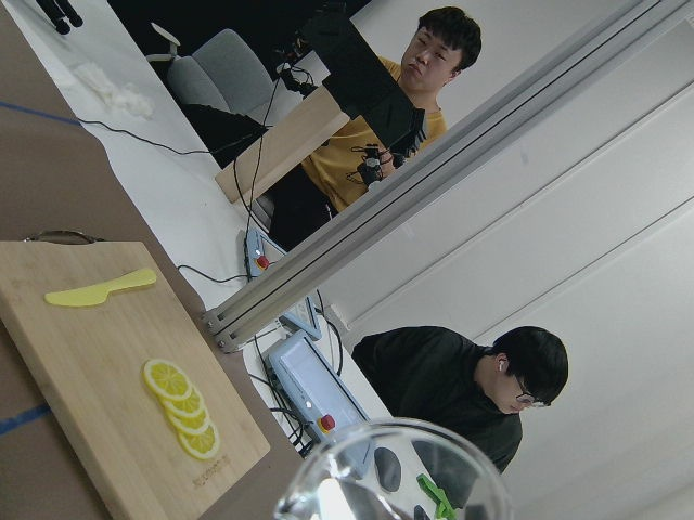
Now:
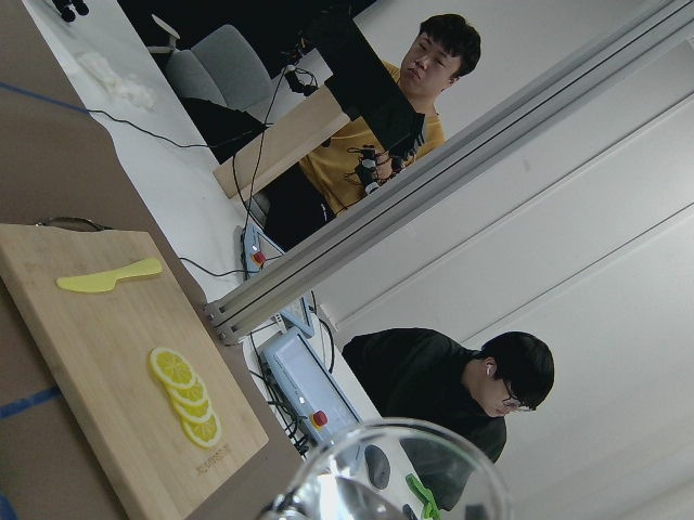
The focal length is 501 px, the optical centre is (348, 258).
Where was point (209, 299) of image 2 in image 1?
[208, 307]
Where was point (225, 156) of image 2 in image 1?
[226, 161]
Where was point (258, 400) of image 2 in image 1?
[259, 407]
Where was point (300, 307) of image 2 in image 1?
[306, 309]
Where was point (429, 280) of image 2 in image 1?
[440, 276]
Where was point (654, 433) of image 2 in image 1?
[676, 424]
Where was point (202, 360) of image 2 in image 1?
[199, 369]
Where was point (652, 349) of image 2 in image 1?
[670, 338]
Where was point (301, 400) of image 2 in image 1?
[308, 404]
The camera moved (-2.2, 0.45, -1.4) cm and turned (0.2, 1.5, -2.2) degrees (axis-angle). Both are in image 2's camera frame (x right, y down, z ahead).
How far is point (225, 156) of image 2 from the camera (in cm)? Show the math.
In image 1: (226, 161)
Lens distortion: small
With the camera's turn undone = (226, 161) rotated by (-0.2, -1.5, 2.2) degrees = (216, 157)
Parallax in x = 216 - 225 = -9 px, too small to triangulate
Depth by eye: about 156.6 cm
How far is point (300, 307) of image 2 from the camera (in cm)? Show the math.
In image 1: (306, 309)
Lens distortion: small
With the camera's turn undone = (306, 309) rotated by (-0.2, -1.5, 2.2) degrees = (291, 309)
Parallax in x = 291 - 300 = -9 px, too small to triangulate
Depth by eye: about 128.1 cm
